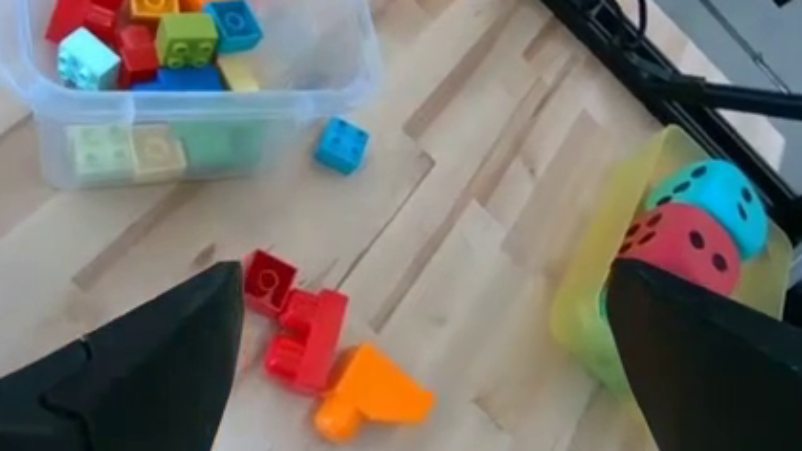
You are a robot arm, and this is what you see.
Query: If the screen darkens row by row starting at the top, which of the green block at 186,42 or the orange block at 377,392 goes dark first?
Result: the green block
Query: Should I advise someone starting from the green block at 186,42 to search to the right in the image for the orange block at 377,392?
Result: yes
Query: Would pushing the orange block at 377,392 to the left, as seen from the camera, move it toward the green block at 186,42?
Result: yes
